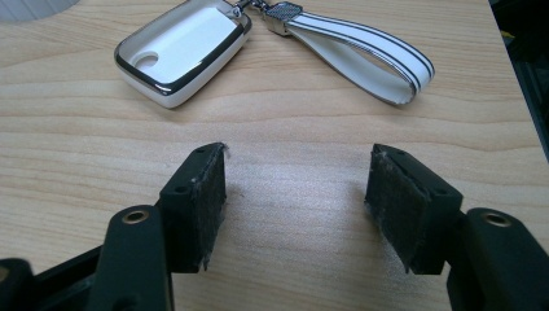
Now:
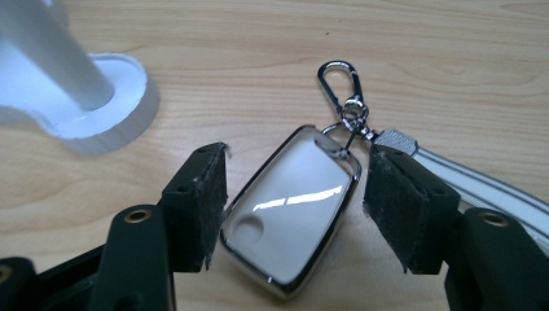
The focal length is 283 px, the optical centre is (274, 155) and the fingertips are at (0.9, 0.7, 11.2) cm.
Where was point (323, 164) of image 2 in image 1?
[220, 21]
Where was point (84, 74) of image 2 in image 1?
out of view
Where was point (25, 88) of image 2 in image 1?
out of view
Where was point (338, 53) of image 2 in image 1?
out of view
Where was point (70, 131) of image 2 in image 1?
out of view
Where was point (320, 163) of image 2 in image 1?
[218, 21]
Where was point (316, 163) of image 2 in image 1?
[214, 21]
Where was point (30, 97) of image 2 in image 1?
out of view
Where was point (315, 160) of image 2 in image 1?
[214, 19]
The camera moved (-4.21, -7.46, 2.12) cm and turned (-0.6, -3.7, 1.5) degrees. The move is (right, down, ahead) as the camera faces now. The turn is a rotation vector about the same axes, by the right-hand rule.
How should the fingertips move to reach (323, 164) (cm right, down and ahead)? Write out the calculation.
Match in image 1: (220, 21)
Lens distortion: small
Corrected for the turn = (220, 21) rotated by (0.6, 3.7, -1.5) degrees = (235, 20)
Disparity in y = 20 - 164 = -144 px
Pixels from centre = 20 - 155 = -135 px
Depth = (focal length × move down - pixels from centre × move ahead) / disparity = (283 × (-7.46) - (-135) × 2.12) / (-144) = (-2111.18 - (-286.2)) / (-144) = -1824.98 / (-144) = 12.7 cm
Right of the camera = (x - centre x) × depth / focal length = (323 - 274) × 12.7 / 283 = 2.2 cm
Down from the camera = (y - centre y) × depth / focal length = (164 - 155) × 12.7 / 283 = 0.4 cm
From the fingertips = (right, down, depth) - fingertips = (2.2, 0.4, 12.7) - (0.9, 0.7, 11.2) = (1.3, -0.3, 1.5) cm
Is that point where the fingertips would close? maybe
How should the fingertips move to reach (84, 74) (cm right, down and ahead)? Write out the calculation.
Match in image 1: out of view, so can't triangulate
Estimated depth ≈ 13.3 cm
Right of the camera = (x - centre x) × depth / focal length = (84 - 274) × 13.3 / 283 = -8.9 cm
Down from the camera = (y - centre y) × depth / focal length = (74 - 155) × 13.3 / 283 = -3.8 cm
From the fingertips = (right, down, depth) - fingertips = (-8.9, -3.8, 13.3) - (0.9, 0.7, 11.2) = (-9.8, -4.5, 2.1) cm
Is that point where the fingertips would close? no
